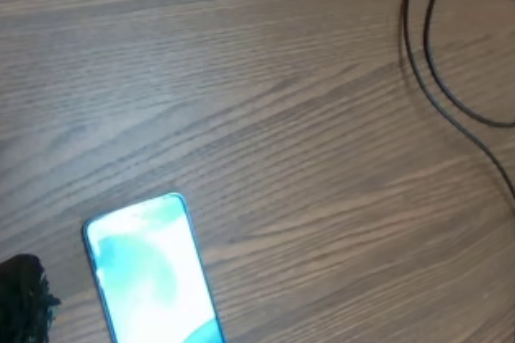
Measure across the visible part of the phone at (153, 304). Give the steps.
True size ≈ 7.4 cm
Edge pixels: (107, 318), (208, 288)
Size in the image = √((208 - 107)² + (318 - 288)²) = 105 px
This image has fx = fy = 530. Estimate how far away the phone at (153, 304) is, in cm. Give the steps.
Distance = focal length · true size / size in the image = 530 · 7.4 / 105 = 37.4 cm
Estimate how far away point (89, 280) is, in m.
0.38
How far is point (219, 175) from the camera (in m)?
0.44
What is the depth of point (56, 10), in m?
0.41
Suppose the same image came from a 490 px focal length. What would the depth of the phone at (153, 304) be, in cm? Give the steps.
Distance = focal length · true size / size in the image = 490 · 7.4 / 105 = 34.5 cm
